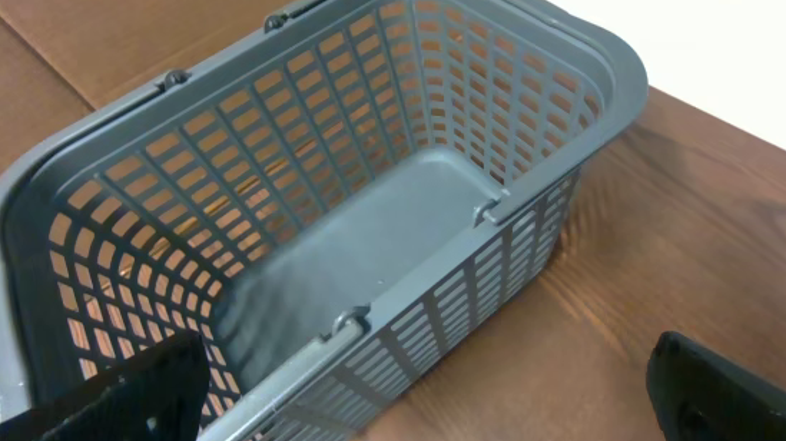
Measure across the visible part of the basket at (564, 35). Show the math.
Physical span ≈ 42.3 cm
Opposite edges: (2, 399), (631, 47)
Span in the image = √((631 − 2)² + (399 − 47)²) = 721 px
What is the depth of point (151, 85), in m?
0.37
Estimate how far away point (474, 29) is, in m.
0.44
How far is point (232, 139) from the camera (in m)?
0.43
